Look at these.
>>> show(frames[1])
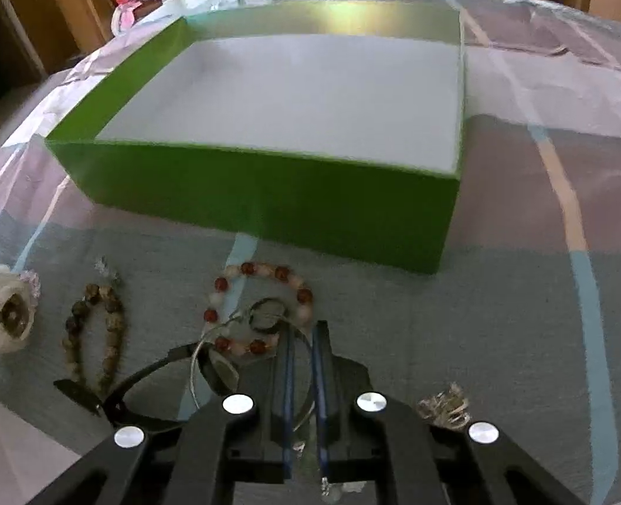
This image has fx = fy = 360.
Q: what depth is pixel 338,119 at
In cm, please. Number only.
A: 26.4
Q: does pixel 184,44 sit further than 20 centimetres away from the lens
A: yes
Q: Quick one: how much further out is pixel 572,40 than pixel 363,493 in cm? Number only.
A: 19.3
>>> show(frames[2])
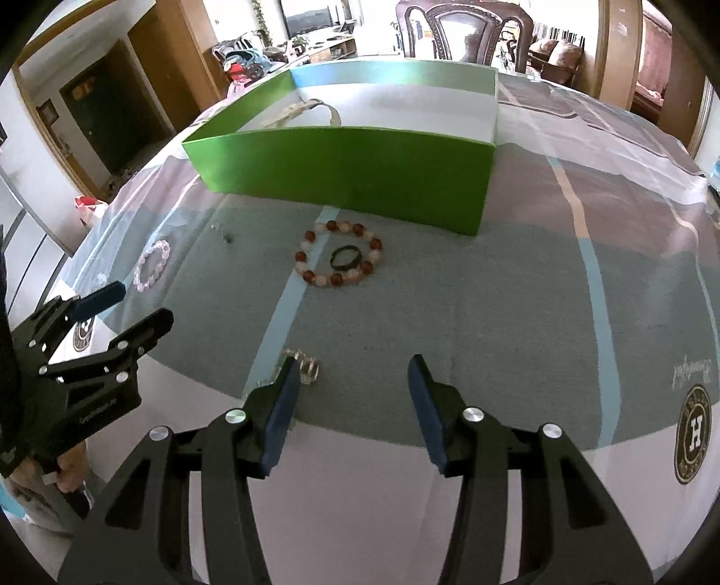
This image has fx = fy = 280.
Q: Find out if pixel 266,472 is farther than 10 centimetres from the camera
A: no
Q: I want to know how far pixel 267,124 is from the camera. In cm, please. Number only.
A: 21.5
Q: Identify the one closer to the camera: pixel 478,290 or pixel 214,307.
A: pixel 478,290
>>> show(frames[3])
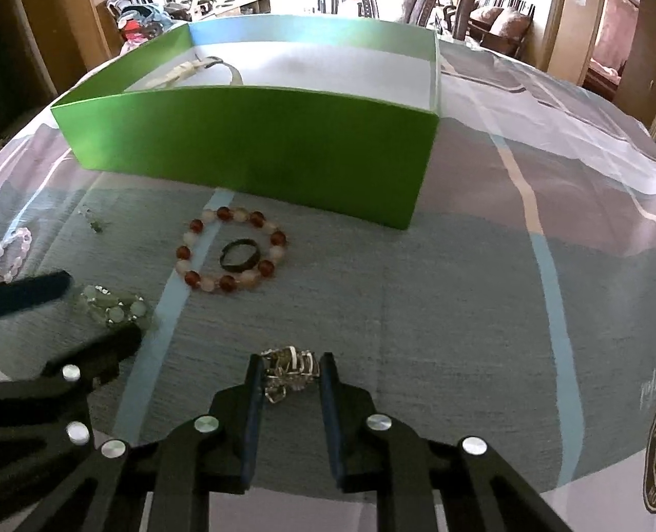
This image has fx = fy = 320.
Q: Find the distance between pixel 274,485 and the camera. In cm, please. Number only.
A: 10.0
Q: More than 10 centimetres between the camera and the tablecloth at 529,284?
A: yes
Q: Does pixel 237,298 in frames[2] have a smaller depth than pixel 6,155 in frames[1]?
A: yes
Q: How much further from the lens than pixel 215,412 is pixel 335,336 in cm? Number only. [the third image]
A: 6.0
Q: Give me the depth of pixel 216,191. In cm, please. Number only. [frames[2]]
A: 26.1
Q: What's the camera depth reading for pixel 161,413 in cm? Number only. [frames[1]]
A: 16.6
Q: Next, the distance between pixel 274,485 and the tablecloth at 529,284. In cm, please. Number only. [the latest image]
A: 16.7
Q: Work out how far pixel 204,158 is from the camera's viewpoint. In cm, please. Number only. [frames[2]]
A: 21.4
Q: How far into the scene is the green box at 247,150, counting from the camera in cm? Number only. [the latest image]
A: 15.6
